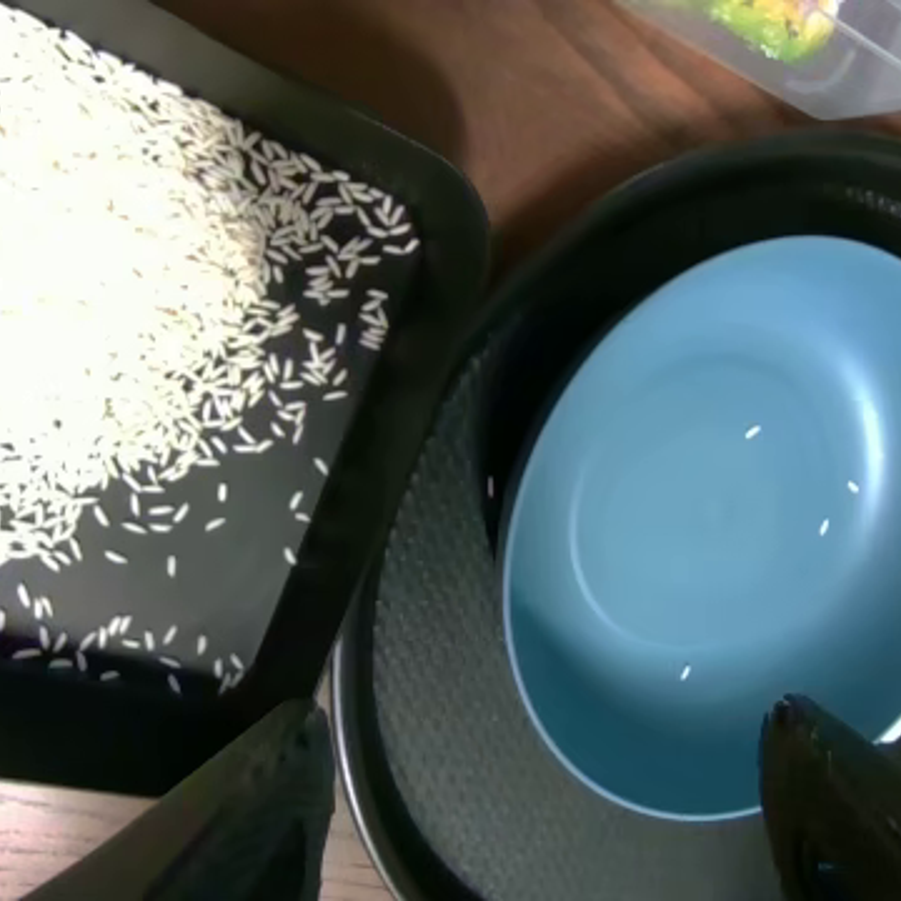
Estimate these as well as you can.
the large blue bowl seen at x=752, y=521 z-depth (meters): 0.321
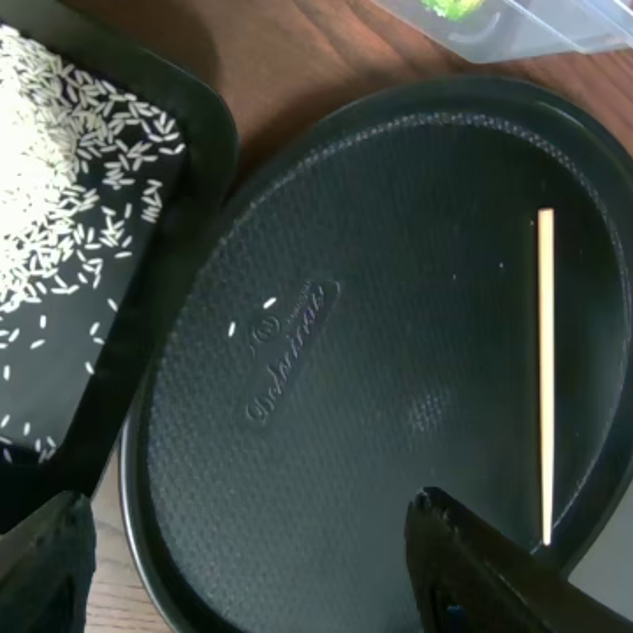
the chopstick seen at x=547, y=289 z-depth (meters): 0.343
